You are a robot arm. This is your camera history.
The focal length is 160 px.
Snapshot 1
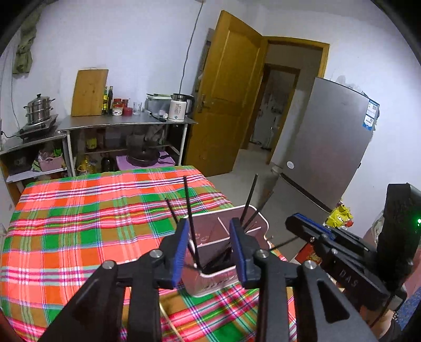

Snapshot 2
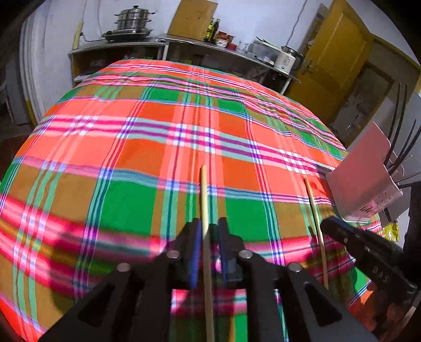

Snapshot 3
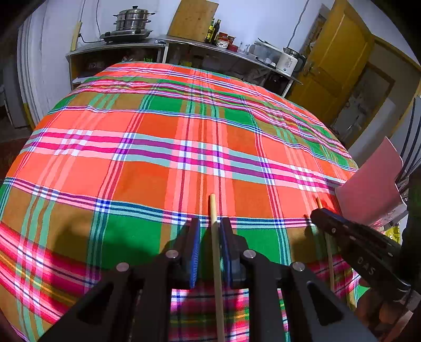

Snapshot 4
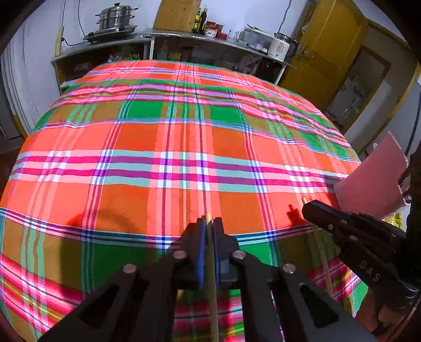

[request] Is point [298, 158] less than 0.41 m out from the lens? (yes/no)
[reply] yes
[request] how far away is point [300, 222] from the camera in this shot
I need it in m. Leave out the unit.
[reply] 0.15
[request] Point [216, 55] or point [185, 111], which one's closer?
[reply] point [185, 111]
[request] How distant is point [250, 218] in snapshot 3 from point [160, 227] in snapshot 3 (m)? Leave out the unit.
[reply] 0.08
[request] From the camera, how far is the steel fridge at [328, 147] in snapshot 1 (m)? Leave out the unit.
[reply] 0.79
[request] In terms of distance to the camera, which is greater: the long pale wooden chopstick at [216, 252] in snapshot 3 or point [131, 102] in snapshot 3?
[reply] point [131, 102] in snapshot 3
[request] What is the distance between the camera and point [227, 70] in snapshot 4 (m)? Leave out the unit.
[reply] 0.38
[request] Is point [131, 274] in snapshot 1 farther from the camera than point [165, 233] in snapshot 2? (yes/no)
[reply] no
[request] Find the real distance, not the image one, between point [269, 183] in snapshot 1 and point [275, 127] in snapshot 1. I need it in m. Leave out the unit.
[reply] 2.00
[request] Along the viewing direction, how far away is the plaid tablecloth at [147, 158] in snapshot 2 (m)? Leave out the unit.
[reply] 0.15
